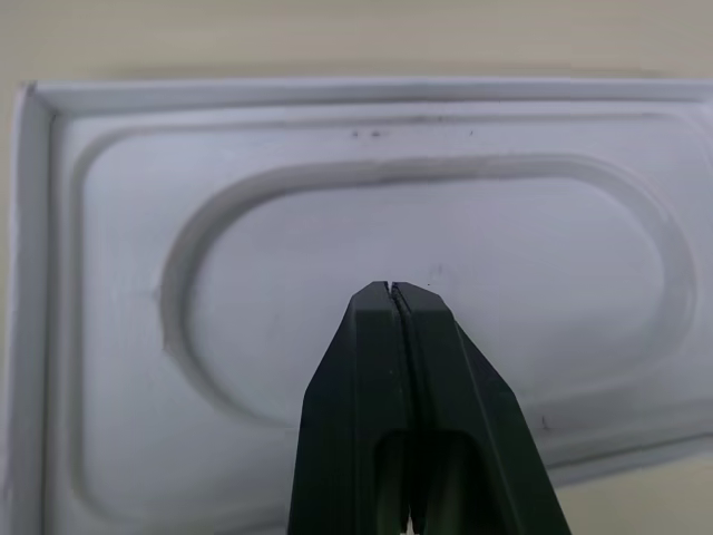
Q1. What's the distance from my viewpoint to pixel (337, 205)?
A1. ~11.8cm.

Q2. Quick one: depth of pixel (379, 369)?
A2. ~6.6cm.

Q3. What distance separates pixel (401, 300) from the camera?
A3. ~8.3cm.

Q4. Need depth of pixel (87, 380) from the camera.
A4. ~9.2cm.

Q5. If you stretched a string from pixel (195, 194) straight to pixel (379, 369), how long would it be?
A5. ~6.6cm.

Q6. How far does pixel (87, 380) sit from pixel (401, 300)?
A6. ~6.8cm.

Q7. What distance is pixel (563, 395) from the camera at?
A7. ~10.8cm.

Q8. Quick one: depth of pixel (195, 194)?
A8. ~10.5cm.

